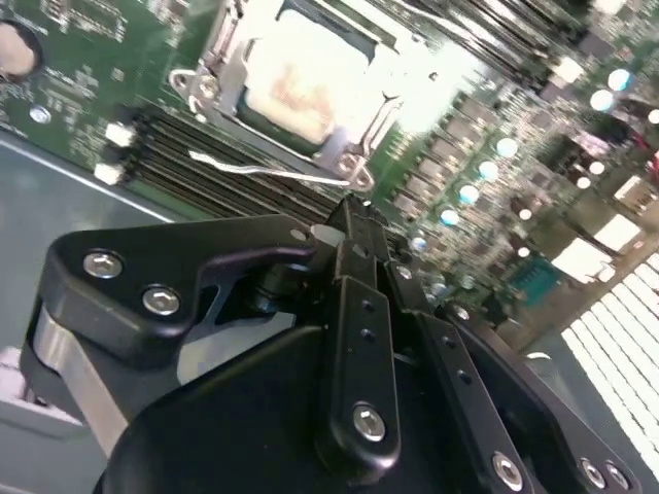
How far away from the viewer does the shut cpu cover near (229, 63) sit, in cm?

16.8 cm

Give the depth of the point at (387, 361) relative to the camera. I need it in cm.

7.8 cm

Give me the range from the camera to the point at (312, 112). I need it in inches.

6.9 in

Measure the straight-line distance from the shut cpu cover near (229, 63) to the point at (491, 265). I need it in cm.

16.6 cm

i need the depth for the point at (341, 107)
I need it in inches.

6.9 in

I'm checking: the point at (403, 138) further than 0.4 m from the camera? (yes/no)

no

